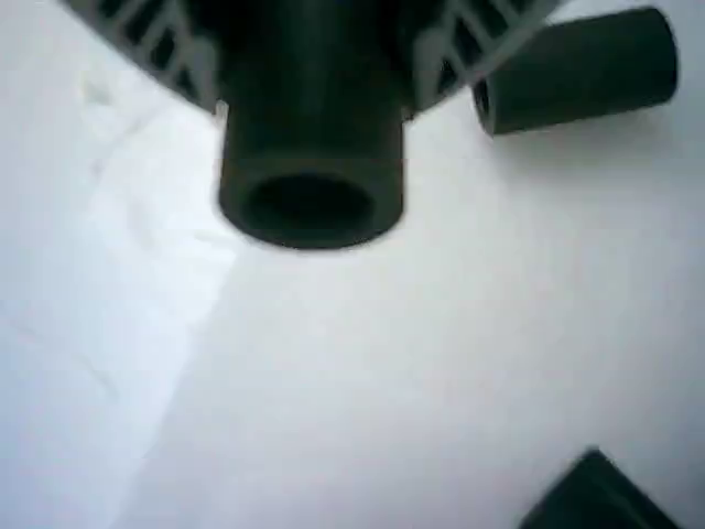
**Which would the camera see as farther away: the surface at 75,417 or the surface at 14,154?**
The surface at 75,417

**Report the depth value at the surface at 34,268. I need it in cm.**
21.4 cm

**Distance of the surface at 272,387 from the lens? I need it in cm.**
23.8 cm

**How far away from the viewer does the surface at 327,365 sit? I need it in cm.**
23.3 cm

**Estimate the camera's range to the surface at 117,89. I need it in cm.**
18.8 cm

